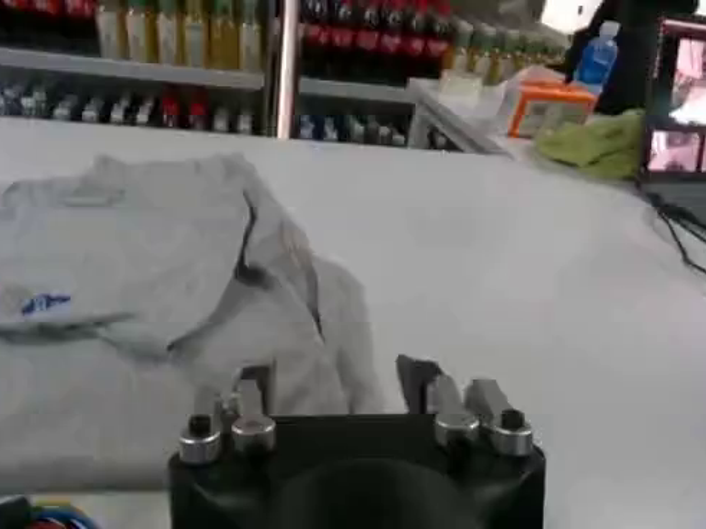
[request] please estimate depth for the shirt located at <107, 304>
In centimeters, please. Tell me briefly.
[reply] That's 32.2 cm.
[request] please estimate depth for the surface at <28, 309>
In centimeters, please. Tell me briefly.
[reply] That's 30.5 cm.
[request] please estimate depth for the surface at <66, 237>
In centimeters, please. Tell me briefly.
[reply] That's 38.8 cm.
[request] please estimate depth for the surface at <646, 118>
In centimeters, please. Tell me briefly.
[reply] That's 72.3 cm.
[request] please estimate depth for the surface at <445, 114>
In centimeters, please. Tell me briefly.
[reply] That's 105.0 cm.
